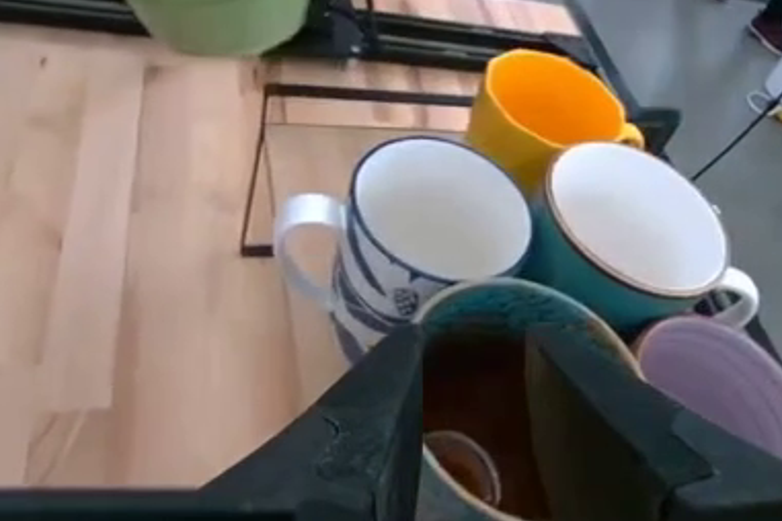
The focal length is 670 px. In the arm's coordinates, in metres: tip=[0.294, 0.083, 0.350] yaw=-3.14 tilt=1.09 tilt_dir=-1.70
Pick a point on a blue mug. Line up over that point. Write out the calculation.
Blue mug: pixel (429, 220)
Spot straight below the gripper: below the picture
Gap right in the picture ~ 0.024 m
Gap up in the picture ~ 0.139 m
Picture right, in the arm's axes = (cos(yaw), sin(yaw)) = (cos(-3.14), sin(-3.14)) = (-1.000, -0.002)
Picture up, in the arm's axes = (-sin(yaw), cos(yaw)) = (0.002, -1.000)
Move = gap right * picture right + gap up * picture up = 0.024 * (-1.000, -0.002) + 0.139 * (0.002, -1.000) = (-0.024, -0.139) m
Target = tip + move = (0.294, 0.083) + (-0.024, -0.139) = (0.270, -0.056) m
Distance to move = sqrt((-0.024)**2 + (-0.139)**2) = 0.141 m
Lined up before moving (within 0.02 m)? 0.141 >= 0.02, so no
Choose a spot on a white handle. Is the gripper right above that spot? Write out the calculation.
White handle: pixel (310, 208)
Spot straight below the gripper: below the picture
Gap right in the picture ~ -0.027 m
Gap up in the picture ~ 0.144 m
Picture right, in the arm's axes = (cos(yaw), sin(yaw)) = (cos(-3.14), sin(-3.14)) = (-1.000, -0.002)
Picture up, in the arm's axes = (-sin(yaw), cos(yaw)) = (0.002, -1.000)
Move = gap right * picture right + gap up * picture up = -0.027 * (-1.000, -0.002) + 0.144 * (0.002, -1.000) = (0.027, -0.144) m
Target = tip + move = (0.294, 0.083) + (0.027, -0.144) = (0.321, -0.061) m
Distance to move = sqrt(0.027**2 + (-0.144)**2) = 0.147 m
Lined up (within 0.02 m)? 0.147 >= 0.02, so no
